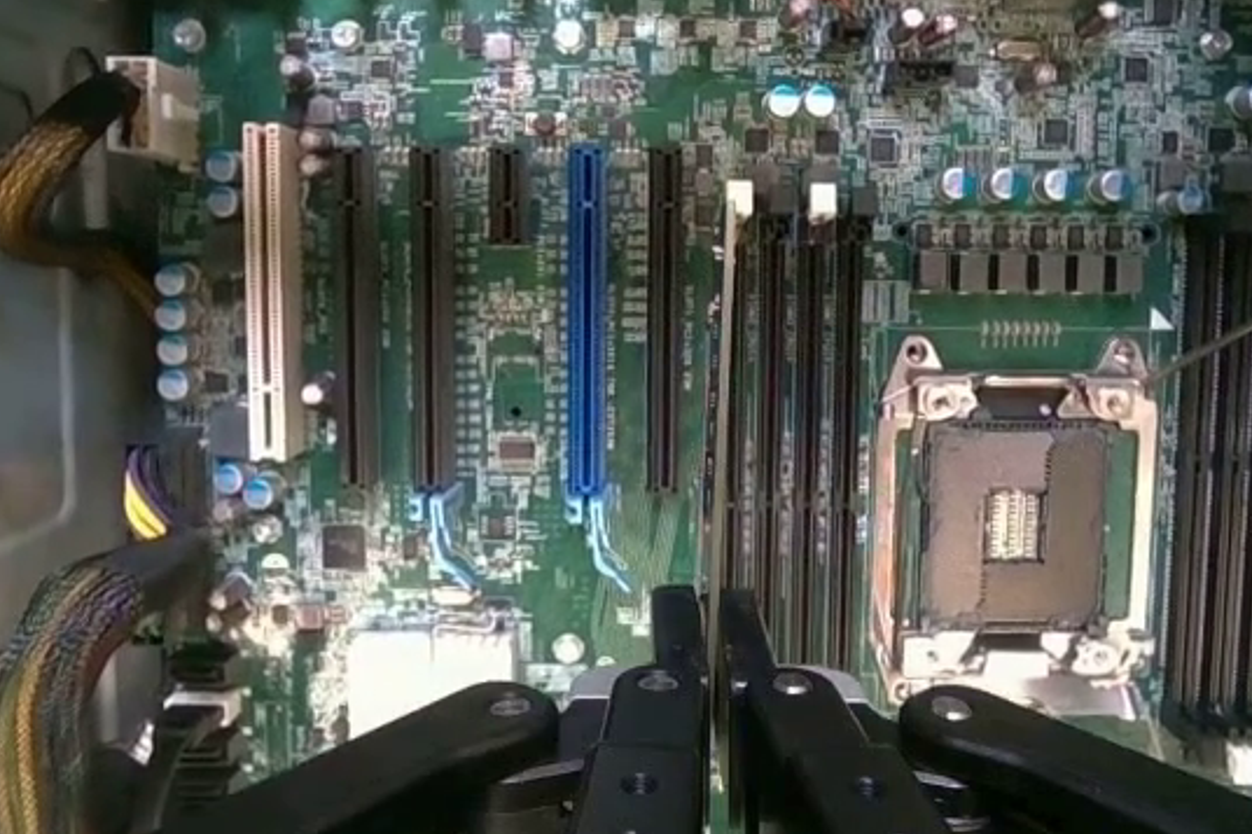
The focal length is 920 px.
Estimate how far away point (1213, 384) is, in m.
0.246
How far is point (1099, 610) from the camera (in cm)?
25.0
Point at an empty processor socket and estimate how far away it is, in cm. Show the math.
Position in the image: (1014, 524)
Endpoints: (876, 521), (1151, 527)
Size in pixels = √((1151 - 876)² + (527 - 521)²) = 275 px
Actual size ≈ 7.6 cm
Depth = focal length · actual size / size in pixels = 920 · 7.6 / 275 = 25.4 cm
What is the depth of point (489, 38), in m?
0.240
